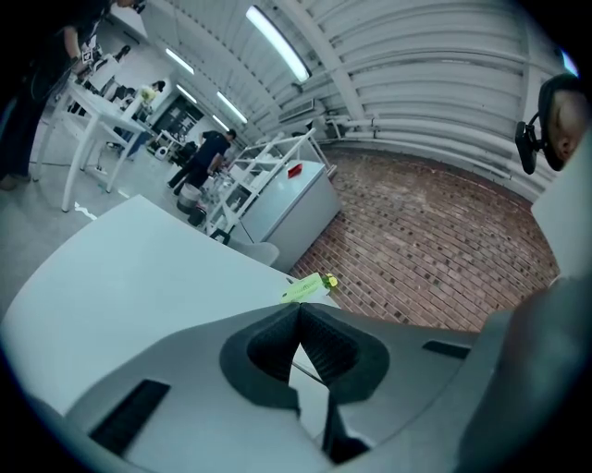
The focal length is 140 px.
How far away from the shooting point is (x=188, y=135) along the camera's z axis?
11.804ft

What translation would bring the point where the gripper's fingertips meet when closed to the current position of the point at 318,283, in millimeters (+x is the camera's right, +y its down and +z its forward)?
(61, 115, 350)

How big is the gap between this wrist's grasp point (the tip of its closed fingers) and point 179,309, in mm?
244

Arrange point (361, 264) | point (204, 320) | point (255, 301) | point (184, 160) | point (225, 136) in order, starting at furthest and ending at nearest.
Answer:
1. point (184, 160)
2. point (225, 136)
3. point (361, 264)
4. point (255, 301)
5. point (204, 320)

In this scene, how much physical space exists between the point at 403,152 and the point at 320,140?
1453 mm

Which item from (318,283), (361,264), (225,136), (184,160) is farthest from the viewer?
(184,160)

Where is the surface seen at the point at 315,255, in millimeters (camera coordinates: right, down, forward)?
(183, 226, 1444)

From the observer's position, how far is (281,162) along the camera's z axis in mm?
1392

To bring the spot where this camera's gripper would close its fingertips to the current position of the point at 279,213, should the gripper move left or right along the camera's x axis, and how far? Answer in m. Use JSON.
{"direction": "left", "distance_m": 0.153}

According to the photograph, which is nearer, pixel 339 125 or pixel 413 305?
pixel 413 305

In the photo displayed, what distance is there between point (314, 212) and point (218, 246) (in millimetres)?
918

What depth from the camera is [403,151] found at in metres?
1.368

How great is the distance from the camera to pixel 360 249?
1.208 metres

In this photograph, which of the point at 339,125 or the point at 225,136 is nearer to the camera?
the point at 339,125

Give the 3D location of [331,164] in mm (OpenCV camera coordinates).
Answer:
(514, -1072, 2008)

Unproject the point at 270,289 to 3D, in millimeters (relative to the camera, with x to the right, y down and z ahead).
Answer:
(-104, 210, 499)

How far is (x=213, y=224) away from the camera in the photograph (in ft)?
6.230

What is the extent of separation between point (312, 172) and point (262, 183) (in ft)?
1.925

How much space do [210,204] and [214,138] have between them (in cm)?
126.5

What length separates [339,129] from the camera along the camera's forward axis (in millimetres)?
1798

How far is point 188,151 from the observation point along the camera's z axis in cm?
376.4

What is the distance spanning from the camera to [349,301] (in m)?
1.052

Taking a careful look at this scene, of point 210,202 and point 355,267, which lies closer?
point 355,267

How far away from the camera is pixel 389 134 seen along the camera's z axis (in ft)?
4.130

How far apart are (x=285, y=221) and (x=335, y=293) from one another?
758 millimetres

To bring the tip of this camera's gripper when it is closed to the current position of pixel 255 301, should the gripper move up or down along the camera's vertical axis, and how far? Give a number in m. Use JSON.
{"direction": "down", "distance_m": 0.144}

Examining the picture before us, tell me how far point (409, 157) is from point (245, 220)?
2.022m
